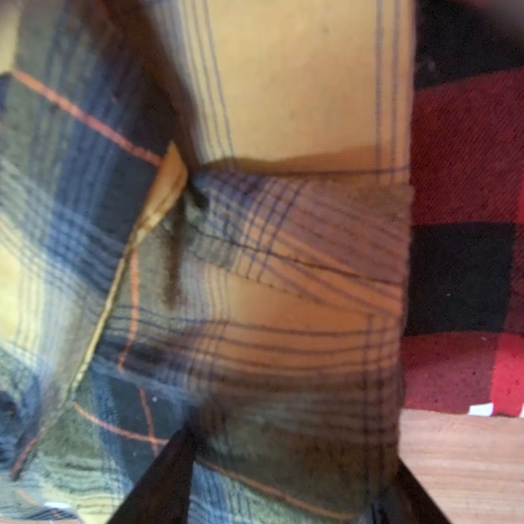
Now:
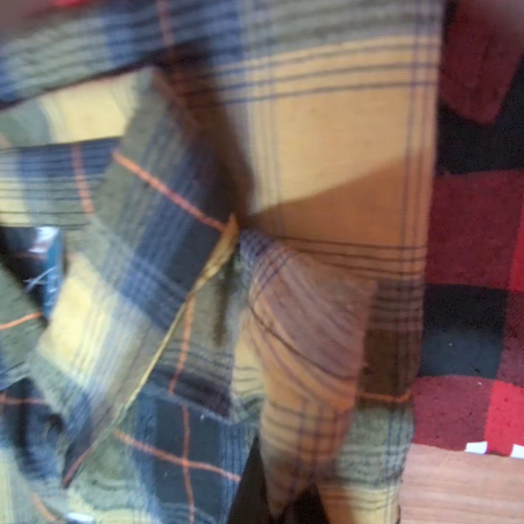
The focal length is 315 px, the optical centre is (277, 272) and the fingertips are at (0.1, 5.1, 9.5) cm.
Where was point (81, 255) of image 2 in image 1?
[1, 211]
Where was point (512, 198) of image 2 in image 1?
[520, 105]
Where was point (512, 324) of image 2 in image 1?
[522, 264]
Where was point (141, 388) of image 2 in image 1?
[89, 365]
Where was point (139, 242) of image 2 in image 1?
[58, 185]
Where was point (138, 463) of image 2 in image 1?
[106, 444]
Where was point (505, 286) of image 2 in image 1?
[513, 218]
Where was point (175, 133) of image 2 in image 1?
[81, 34]
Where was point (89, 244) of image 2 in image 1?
[6, 195]
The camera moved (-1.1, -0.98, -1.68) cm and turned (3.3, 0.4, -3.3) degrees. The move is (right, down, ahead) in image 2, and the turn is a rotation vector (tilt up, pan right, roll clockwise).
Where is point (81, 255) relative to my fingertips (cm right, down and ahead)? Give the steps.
Same point in image 1: (1, 211)
Lens distortion: small
Without the rotation = (1, 211) rotated by (-3.3, -0.4, 3.3) degrees = (4, 214)
Disparity in x = 4 − 81 = -77 px
Pixels from centre = 4 − 277 = -273 px
Depth = (focal length × move right − pixels from centre × move ahead) ÷ disparity = (315 × (-1.1) − (-273) × (-1.68)) ÷ (-77) = (-346.5 − 458.64) ÷ (-77) = -805.14 ÷ (-77) = 10.5 cm
Right of the camera = (x − centre x) × depth ÷ focal length = (81 − 277) × 10.5 ÷ 315 = -6.5 cm
Down from the camera = (y − centre y) × depth ÷ focal length = (255 − 272) × 10.5 ÷ 315 = -0.6 cm
Offset = (right, down, depth) − fingertips = (-6.5, -0.6, 10.5) − (0.1, 5.1, 9.5) = (-6.6, -5.7, 1.0) cm
Would closing now pinch that exact spot? no
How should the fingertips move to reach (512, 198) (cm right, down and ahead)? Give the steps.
Same point in image 1: (520, 105)
Lens distortion: small
Without the rotation = (520, 105) rotated by (-3.3, -0.4, 3.3) degrees = (518, 142)
Disparity in y = 142 − 198 = -56 px
Pixels from centre = 142 − 272 = -130 px
Depth = (focal length × move down − pixels from centre × move ahead) ÷ disparity = (315 × (-0.98) − (-130) × (-1.68)) ÷ (-56) = (-308.7 − 218.4) ÷ (-56) = -527.1 ÷ (-56) = 9.4 cm
Right of the camera = (x − centre x) × depth ÷ focal length = (512 − 277) × 9.4 ÷ 315 = 7.0 cm
Down from the camera = (y − centre y) × depth ÷ focal length = (198 − 272) × 9.4 ÷ 315 = -2.2 cm
Offset = (right, down, depth) − fingertips = (7.0, -2.2, 9.4) − (0.1, 5.1, 9.5) = (6.9, -7.3, -0.1) cm
Would closing now pinch that exact spot? no
